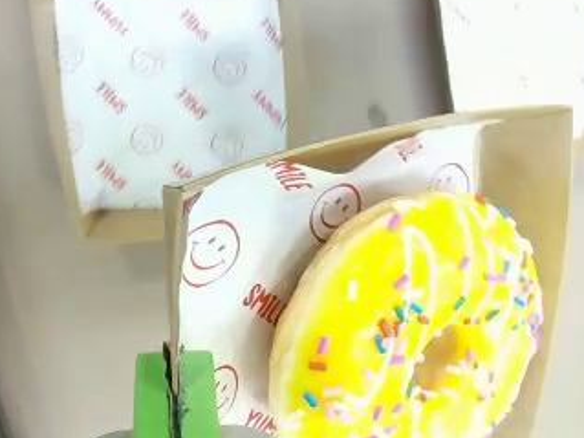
(1) Tell me how far into the scene the cardboard box at pixel (237, 228) sits, measured from the camera. Measure in m. Leave out the unit.
Solution: 0.157
(2) Tell me how far into the scene pixel (487, 195) sits, measured from the camera. Measure in m. Leave out the unit.
Solution: 0.204
(3) Tell me how far into the scene pixel (103, 288) sits, measured from the camera. Measure in m. Leave out the unit.
Solution: 0.378
(4) Tell me how far into the scene pixel (379, 409) sits, measured from the camera. Measure in m. Leave out the unit.
Solution: 0.181
(5) Tell me how far into the scene pixel (238, 59) sits, measured from the camera. Measure in m. Leave out the unit.
Solution: 0.353
(6) Tell me how far into the scene pixel (174, 19) sits, measured from the camera. Measure in m. Leave out the unit.
Solution: 0.340
(7) How much distance separates the camera from pixel (174, 120) (m)? Leave out the unit.
Solution: 0.357
